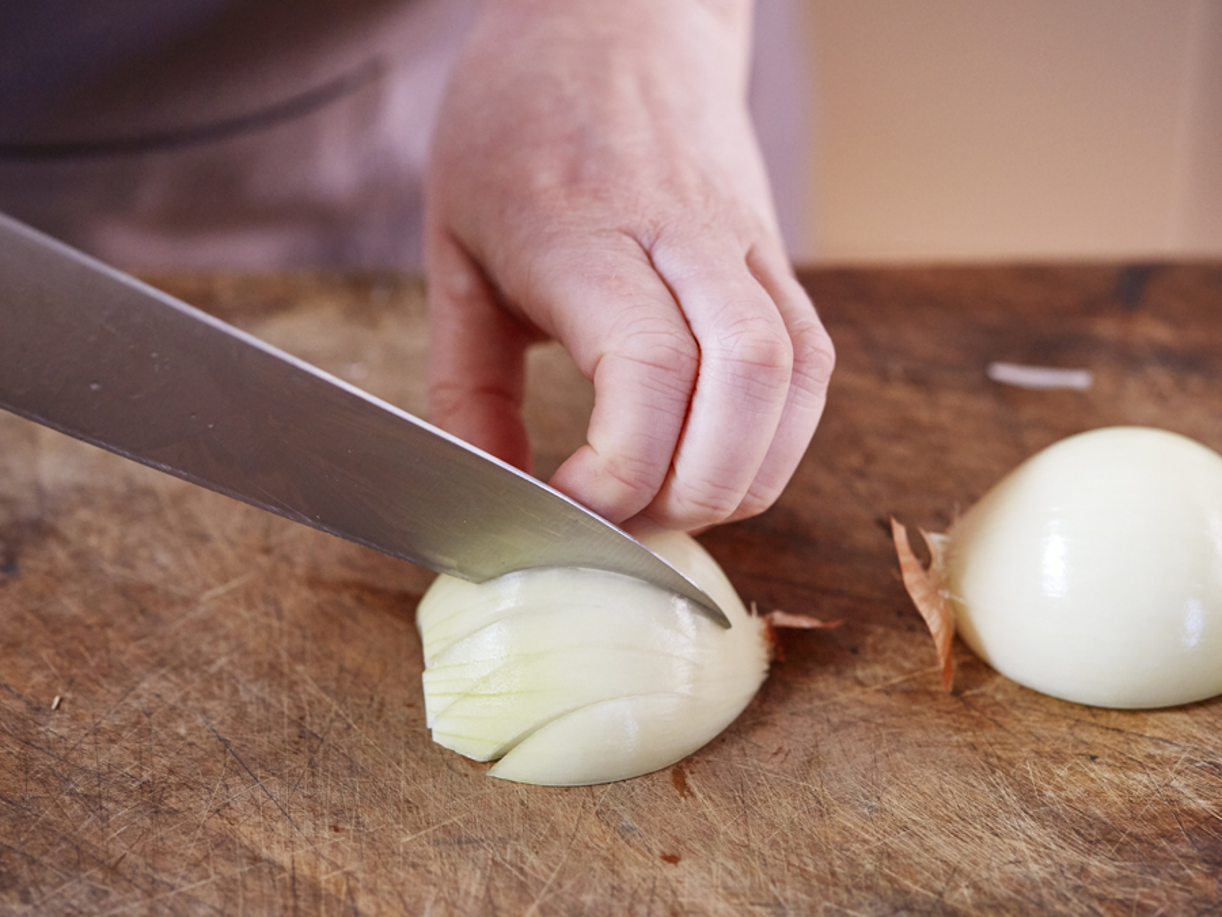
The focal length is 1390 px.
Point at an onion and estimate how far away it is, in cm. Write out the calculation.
Position in the image: (585, 667)
Endpoints: (425, 681), (767, 654)
Apparent size = √((767 − 425)² + (681 − 654)²) = 343 px
Physical size ≈ 7.0 cm
Depth = focal length × physical size ÷ apparent size = 1390 × 7.0 ÷ 343 = 28.4 cm
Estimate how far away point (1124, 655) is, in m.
0.284
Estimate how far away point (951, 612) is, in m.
0.310
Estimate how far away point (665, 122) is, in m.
0.328
